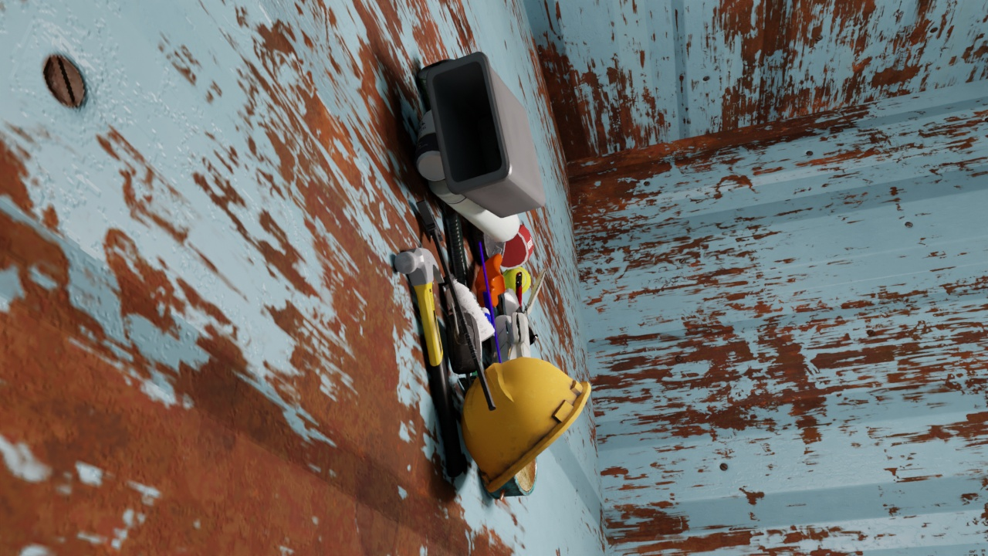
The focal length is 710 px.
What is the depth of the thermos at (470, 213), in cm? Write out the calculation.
Edges: (429, 186), (519, 229)
Real size parallel to the image plane: about 17.1 cm
Size in pixels = sqrt((519 - 429)^2 + (229 - 186)^2) = 100 px
Depth = focal length * real size / size in pixels = 710 * 17.1 / 100 = 121.4 cm
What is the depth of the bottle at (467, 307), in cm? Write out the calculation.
Edges: (445, 292), (487, 339)
Real size parallel to the image plane: about 9.9 cm
Size in pixels = sqrt((487 - 445)^2 + (339 - 292)^2) = 63 px
Depth = focal length * real size / size in pixels = 710 * 9.9 / 63 = 111.6 cm
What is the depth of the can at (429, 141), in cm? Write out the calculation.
Edges: (424, 113), (437, 181)
Real size parallel to the image plane: about 10.8 cm
Size in pixels = sqrt((437 - 424)^2 + (181 - 113)^2) = 69 px
Depth = focal length * real size / size in pixels = 710 * 10.8 / 69 = 111.1 cm
